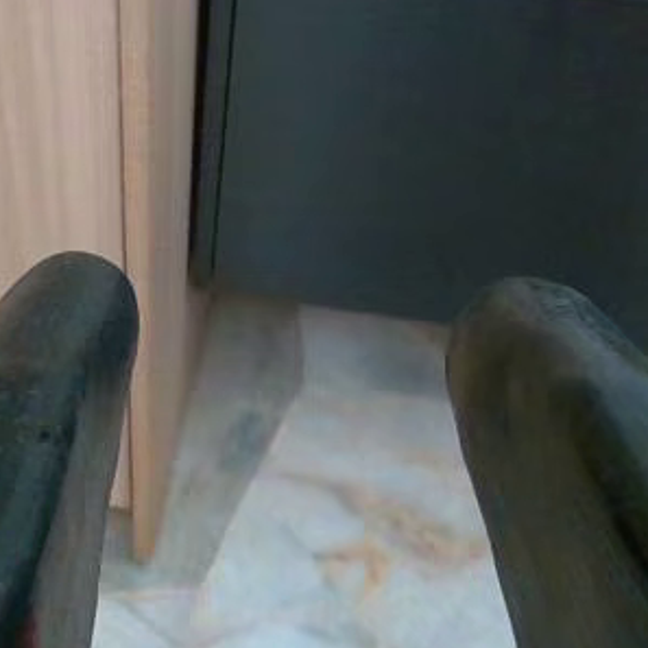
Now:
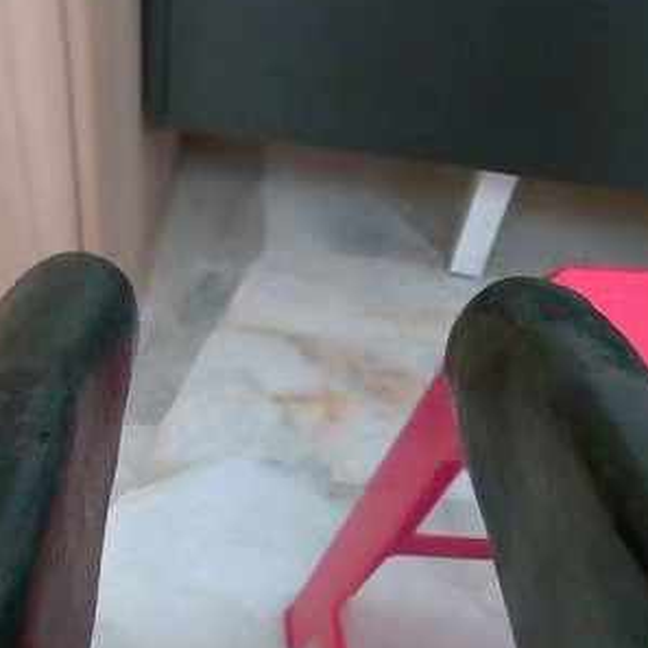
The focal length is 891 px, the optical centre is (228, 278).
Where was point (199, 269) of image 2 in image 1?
[238, 409]
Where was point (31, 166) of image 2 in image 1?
hidden
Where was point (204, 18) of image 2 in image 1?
[255, 195]
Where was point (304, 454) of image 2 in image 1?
[347, 621]
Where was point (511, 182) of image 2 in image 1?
hidden
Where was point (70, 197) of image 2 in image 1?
hidden
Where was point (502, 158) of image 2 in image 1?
hidden
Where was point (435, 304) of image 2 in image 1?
hidden
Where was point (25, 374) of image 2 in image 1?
on the gripper
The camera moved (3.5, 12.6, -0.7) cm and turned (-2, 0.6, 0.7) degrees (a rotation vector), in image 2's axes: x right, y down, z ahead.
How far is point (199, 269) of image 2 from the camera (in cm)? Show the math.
Same point in image 1: (238, 409)
Lens distortion: small
Corrected for the turn = (238, 409) rotated by (2, -0.6, -0.7) degrees = (230, 377)
Parallax in y = 377 − 269 = 108 px
Pixels from centre = 377 − 278 = 99 px
Depth = (focal length × move down − pixels from centre × move ahead) ÷ parallax = (891 × 12.6 − 99 × (-0.7)) ÷ 108 = (11226.6 − (-69.3)) ÷ 108 = 11295.9 ÷ 108 = 104.6 cm
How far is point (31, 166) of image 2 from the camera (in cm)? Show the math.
Same point in image 1: hidden, so can't triangulate
Depth by eye ≈ 68.1 cm
